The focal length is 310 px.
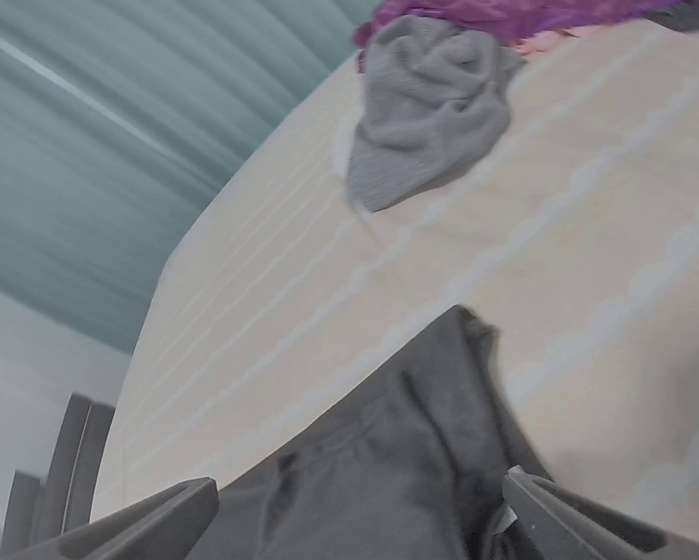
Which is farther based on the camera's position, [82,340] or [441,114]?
[82,340]

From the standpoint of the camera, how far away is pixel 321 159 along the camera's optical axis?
52.3 cm

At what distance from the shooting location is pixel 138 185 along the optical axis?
4.707 feet

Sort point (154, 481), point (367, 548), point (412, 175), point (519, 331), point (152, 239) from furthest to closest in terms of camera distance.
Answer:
point (152, 239)
point (154, 481)
point (412, 175)
point (519, 331)
point (367, 548)

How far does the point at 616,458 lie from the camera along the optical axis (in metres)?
0.094

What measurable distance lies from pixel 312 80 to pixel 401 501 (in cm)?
155.9

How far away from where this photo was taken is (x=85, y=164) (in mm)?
1282

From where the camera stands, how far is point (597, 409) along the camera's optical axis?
110mm

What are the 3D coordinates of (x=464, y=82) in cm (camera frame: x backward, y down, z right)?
(-24.0, -17.0, 9.6)

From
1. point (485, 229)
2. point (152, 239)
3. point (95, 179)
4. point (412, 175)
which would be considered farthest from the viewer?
point (152, 239)

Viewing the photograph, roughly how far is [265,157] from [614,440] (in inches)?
40.33

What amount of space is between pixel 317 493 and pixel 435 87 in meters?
0.323

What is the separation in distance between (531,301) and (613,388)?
6.5cm

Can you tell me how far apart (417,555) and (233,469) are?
212 millimetres

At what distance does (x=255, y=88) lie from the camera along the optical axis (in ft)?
4.203

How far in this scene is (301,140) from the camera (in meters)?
0.720

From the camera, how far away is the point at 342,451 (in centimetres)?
17.1

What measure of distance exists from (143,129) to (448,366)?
5.542ft

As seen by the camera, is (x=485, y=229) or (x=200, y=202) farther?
(x=200, y=202)

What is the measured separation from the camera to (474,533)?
0.332 feet

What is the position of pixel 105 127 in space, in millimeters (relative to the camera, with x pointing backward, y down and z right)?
(-1204, -761, -1142)

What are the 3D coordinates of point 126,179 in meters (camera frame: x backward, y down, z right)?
(-1.396, -0.544, -1.133)

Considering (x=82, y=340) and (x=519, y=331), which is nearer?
(x=519, y=331)
